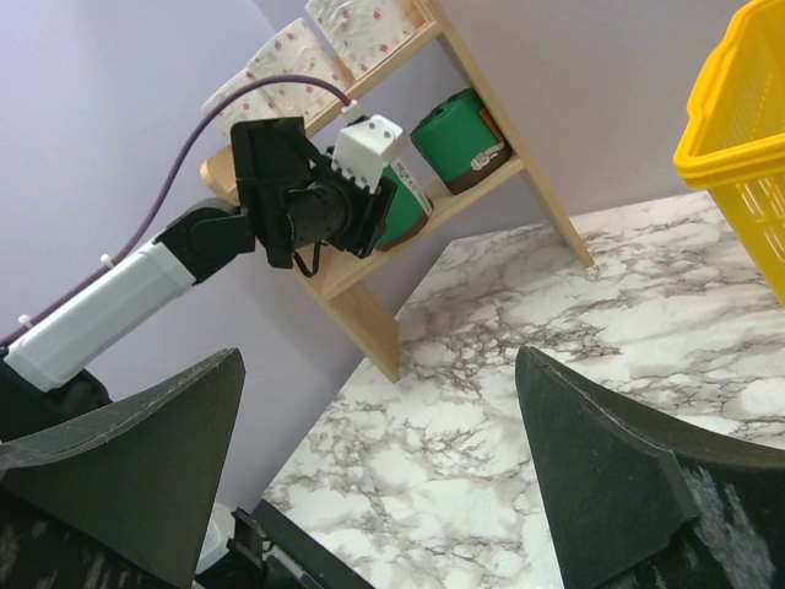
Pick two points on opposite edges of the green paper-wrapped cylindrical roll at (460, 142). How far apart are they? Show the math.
Real size ≈ 10.7 cm
Opposite edges: (430, 164), (492, 120)
Size in pixels = sqrt((492 - 430)^2 + (164 - 120)^2) = 76 px
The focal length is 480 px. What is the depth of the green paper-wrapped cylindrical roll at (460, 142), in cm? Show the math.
Distance from the camera = focal length * real size / size in pixels = 480 * 10.7 / 76 = 67.6 cm
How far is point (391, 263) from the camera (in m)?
1.112
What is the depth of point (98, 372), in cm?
75.9
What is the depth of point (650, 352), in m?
0.569
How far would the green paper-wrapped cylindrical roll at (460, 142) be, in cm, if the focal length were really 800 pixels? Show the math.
Distance from the camera = focal length * real size / size in pixels = 800 * 10.7 / 76 = 112.6 cm
